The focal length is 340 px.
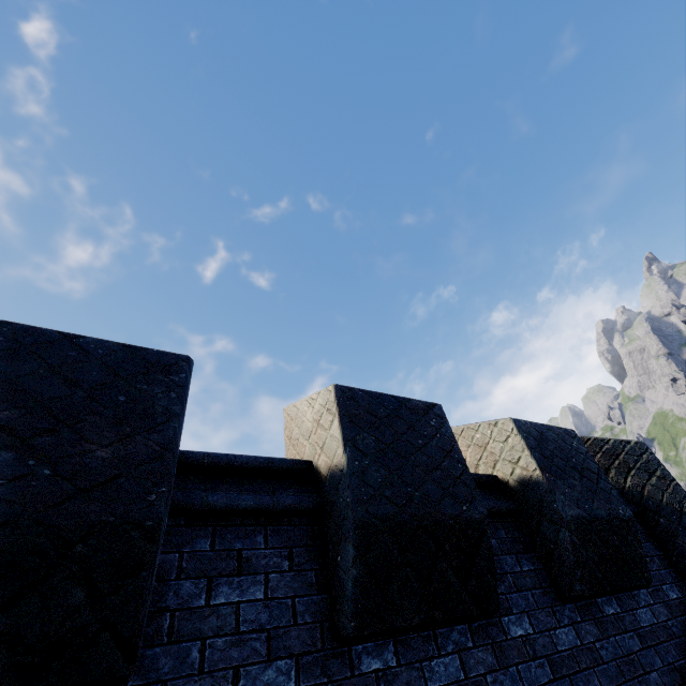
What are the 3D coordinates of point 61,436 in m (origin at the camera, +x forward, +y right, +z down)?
(1.86, -1.53, 0.51)

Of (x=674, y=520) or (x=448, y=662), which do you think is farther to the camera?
(x=674, y=520)

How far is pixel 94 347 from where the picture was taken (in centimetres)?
229

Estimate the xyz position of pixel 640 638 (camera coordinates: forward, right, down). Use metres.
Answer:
(3.54, 3.07, 3.05)

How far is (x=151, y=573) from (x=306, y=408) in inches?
77.5

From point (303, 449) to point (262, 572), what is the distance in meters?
1.17

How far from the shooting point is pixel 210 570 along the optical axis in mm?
2211

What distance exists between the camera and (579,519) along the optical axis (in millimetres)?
3549

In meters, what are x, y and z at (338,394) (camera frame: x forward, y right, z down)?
(3.09, -0.04, 0.47)

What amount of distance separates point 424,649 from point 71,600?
7.60ft

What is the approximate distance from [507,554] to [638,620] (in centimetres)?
177

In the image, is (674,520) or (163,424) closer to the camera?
(163,424)

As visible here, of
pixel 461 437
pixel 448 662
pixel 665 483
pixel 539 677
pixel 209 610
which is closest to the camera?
pixel 209 610

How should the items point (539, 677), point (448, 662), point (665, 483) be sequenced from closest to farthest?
1. point (448, 662)
2. point (539, 677)
3. point (665, 483)

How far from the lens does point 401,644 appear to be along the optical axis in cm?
245

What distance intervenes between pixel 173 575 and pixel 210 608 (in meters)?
0.30

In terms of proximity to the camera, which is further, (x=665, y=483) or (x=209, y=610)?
(x=665, y=483)

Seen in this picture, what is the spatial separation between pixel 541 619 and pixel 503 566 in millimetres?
484

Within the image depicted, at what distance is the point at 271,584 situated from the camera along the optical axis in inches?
91.3

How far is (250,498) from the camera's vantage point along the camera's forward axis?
255cm

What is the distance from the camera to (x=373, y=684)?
7.27ft

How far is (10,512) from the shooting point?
1.57 m

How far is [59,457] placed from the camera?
5.90 feet
